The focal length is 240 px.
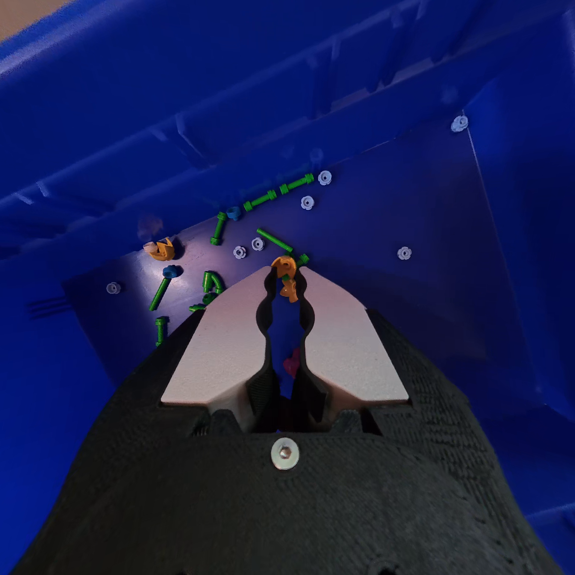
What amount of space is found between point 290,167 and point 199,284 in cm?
8.7

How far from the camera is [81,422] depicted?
5.52 inches

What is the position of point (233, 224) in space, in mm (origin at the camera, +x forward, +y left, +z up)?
(145, 33, 38)

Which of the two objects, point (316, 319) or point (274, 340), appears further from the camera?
point (274, 340)

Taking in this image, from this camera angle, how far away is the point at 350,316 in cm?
9.1

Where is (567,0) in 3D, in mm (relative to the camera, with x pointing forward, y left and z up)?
(78, -91, 93)

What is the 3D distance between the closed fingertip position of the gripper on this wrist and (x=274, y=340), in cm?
4.5

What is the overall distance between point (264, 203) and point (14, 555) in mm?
194

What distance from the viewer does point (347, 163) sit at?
0.136 meters

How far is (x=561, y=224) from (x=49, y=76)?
0.177m

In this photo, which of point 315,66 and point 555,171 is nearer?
point 315,66

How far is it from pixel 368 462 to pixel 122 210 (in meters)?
0.121

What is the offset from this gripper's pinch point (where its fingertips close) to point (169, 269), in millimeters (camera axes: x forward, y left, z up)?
(0, 70, 1)

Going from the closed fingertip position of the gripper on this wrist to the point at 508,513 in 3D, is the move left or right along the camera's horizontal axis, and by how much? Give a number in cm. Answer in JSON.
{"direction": "right", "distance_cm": 4.1}

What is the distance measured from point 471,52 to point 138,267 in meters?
0.188

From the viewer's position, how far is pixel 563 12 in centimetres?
8.2

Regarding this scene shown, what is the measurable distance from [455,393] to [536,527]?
0.357 feet

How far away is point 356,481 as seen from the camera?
4.5cm

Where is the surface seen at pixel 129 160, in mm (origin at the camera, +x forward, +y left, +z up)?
(76, 50, 40)

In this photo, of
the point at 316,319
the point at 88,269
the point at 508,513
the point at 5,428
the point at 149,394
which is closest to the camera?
the point at 508,513

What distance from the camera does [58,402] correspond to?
13.4cm

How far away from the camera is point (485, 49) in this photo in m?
0.088

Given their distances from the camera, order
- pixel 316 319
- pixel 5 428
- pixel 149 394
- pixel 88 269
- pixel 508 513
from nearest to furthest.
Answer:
1. pixel 508 513
2. pixel 149 394
3. pixel 316 319
4. pixel 5 428
5. pixel 88 269

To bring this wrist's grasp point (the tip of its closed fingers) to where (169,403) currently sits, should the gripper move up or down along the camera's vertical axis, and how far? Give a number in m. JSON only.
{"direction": "down", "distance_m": 0.040}

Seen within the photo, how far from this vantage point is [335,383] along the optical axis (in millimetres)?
67

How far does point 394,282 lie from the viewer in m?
0.144

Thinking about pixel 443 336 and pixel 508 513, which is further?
pixel 443 336
